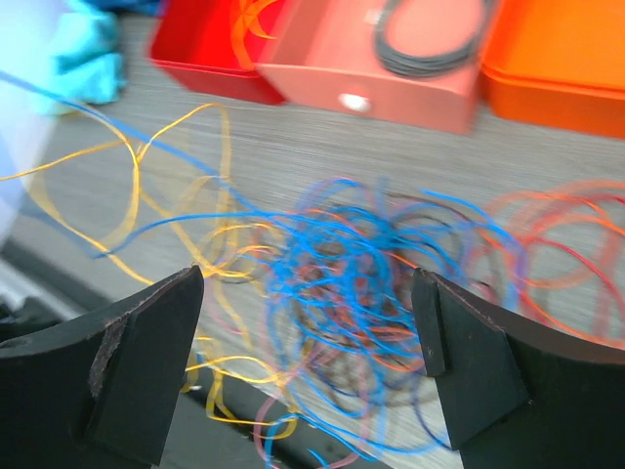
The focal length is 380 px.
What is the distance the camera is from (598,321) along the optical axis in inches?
9.64

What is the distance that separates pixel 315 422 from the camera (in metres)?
0.306

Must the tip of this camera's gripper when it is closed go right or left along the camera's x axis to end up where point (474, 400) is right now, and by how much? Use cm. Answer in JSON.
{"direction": "right", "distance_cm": 4.4}

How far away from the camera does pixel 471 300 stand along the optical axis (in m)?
0.108

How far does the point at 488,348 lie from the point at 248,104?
1.305ft

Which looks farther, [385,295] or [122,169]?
[122,169]

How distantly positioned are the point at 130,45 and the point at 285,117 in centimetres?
33.6

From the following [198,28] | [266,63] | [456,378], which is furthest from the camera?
[198,28]

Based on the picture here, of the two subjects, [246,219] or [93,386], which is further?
[246,219]

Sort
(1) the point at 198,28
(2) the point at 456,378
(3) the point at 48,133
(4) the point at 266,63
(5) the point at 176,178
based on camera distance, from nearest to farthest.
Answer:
(2) the point at 456,378 → (4) the point at 266,63 → (5) the point at 176,178 → (1) the point at 198,28 → (3) the point at 48,133

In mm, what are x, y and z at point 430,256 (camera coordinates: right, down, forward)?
(91, 18, 300)

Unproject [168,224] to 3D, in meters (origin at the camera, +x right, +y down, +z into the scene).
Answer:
(-0.168, -0.011, 0.439)

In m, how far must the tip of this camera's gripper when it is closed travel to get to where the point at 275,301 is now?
0.210

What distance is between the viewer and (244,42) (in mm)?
453

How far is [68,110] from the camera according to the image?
56.4 cm

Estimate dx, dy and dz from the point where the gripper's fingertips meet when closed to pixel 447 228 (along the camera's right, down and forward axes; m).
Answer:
(0.108, -0.023, 0.151)

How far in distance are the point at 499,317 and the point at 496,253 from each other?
205 millimetres

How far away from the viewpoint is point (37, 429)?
0.065 m

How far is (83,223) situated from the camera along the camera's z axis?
0.513 meters

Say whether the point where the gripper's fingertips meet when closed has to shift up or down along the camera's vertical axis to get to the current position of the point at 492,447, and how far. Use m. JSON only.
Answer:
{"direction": "down", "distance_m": 0.031}

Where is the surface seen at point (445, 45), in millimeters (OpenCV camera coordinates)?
(116, -167, 335)

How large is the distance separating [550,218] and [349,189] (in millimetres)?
160

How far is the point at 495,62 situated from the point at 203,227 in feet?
1.025

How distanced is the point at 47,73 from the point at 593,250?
2.159 ft

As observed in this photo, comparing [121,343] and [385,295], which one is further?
[385,295]

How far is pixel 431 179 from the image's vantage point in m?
0.316

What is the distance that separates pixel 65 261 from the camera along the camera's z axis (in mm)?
512
